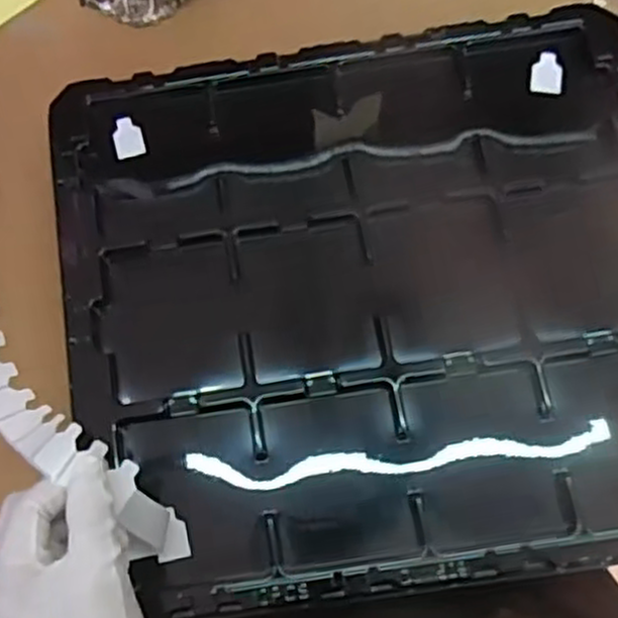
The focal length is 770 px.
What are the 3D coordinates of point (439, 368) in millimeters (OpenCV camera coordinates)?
(75, 35, 459)

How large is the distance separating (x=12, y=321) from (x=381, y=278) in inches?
9.18

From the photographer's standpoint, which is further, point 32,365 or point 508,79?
point 508,79

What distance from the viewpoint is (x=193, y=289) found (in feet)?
1.54

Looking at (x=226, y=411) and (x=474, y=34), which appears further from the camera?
(x=474, y=34)

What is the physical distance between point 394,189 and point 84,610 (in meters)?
0.30

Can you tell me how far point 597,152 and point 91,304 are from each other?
32.5 cm

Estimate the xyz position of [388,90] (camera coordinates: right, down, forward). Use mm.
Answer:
(49, -140, 504)

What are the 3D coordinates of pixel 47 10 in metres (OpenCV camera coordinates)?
(-0.198, -0.225, 0.570)

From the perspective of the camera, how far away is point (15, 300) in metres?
0.49

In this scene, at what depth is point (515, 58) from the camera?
20.42 inches

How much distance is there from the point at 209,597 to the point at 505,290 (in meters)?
0.25

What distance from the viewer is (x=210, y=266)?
473 mm

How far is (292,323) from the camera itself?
470 mm

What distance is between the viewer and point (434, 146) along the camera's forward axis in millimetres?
497

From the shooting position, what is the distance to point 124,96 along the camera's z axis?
0.49 meters

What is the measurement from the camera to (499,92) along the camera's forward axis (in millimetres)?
514

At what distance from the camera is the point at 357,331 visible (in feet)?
1.54

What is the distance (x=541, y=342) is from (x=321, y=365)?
12.7 cm

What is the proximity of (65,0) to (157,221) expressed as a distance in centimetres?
22.0

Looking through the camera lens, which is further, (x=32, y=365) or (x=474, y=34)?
(x=474, y=34)
